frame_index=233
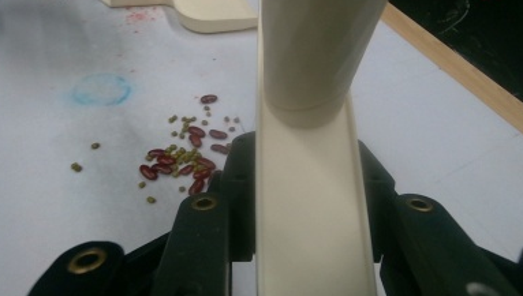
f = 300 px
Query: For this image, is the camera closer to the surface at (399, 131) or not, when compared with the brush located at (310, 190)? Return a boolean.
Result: False
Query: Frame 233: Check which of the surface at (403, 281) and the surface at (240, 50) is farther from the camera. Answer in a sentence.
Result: Ranking the surface at (403, 281) and the surface at (240, 50) by depth, the farther comes out as the surface at (240, 50).
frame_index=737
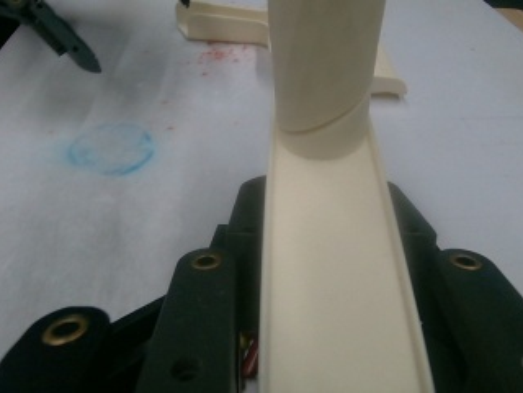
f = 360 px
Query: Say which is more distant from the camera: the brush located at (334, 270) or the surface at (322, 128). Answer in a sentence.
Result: As for the brush located at (334, 270) and the surface at (322, 128), the farther away is the surface at (322, 128).
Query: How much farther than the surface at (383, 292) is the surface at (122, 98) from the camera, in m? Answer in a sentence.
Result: Taking the surface at (383, 292) as the reference, the surface at (122, 98) is farther away by 0.180 m.
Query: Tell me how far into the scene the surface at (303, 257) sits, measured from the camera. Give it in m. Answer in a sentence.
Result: Looking through the camera, the surface at (303, 257) is about 0.077 m away.
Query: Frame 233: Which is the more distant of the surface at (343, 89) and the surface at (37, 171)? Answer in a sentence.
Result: From the camera's viewpoint, the farther of the surface at (343, 89) and the surface at (37, 171) is the surface at (37, 171).
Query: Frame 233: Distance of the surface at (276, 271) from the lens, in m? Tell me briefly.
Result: The depth of the surface at (276, 271) is 0.067 m.
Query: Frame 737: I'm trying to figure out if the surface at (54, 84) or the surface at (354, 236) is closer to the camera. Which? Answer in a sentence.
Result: Of the surface at (54, 84) and the surface at (354, 236), the lower depth value goes to the surface at (354, 236).
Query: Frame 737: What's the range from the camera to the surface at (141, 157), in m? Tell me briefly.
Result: The camera depth at the surface at (141, 157) is 0.210 m.
